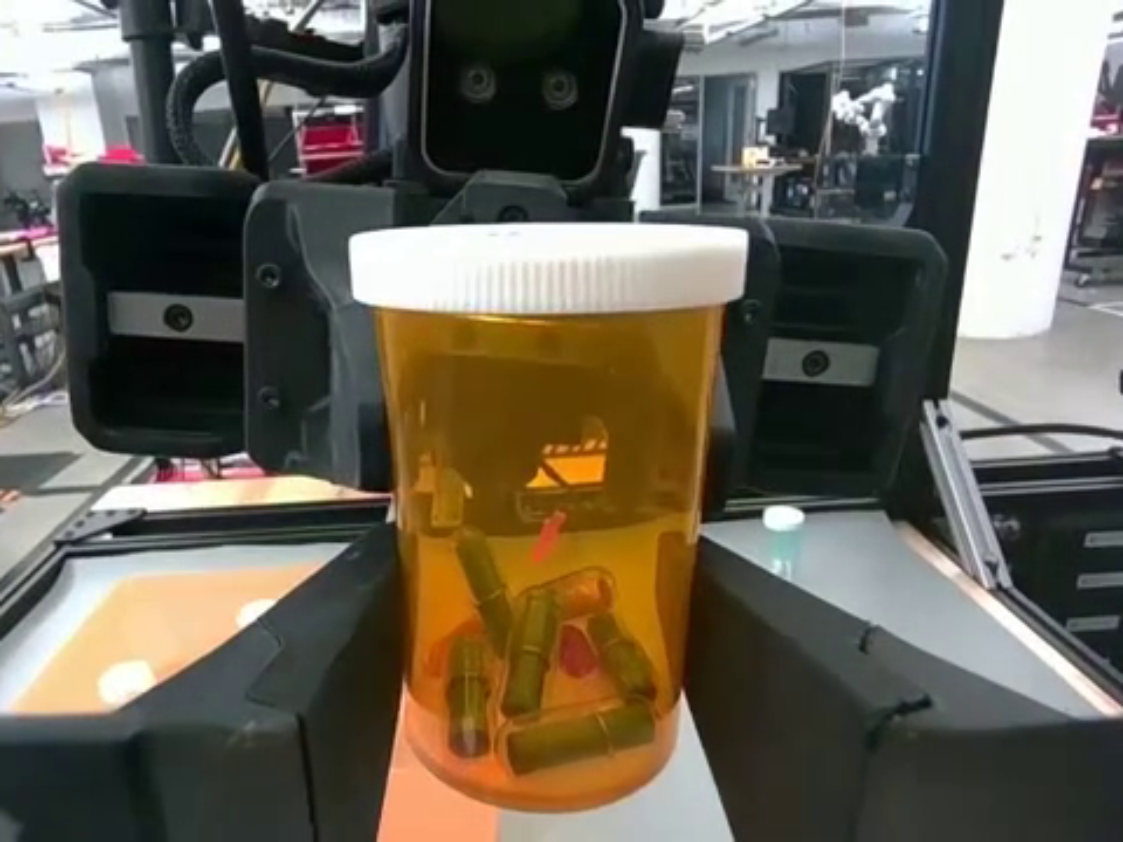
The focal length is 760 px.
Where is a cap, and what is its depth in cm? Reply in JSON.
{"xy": [588, 267], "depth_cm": 7.0}
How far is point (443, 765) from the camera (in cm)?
9.2
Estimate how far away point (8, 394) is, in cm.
404.4
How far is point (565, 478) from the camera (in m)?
0.080
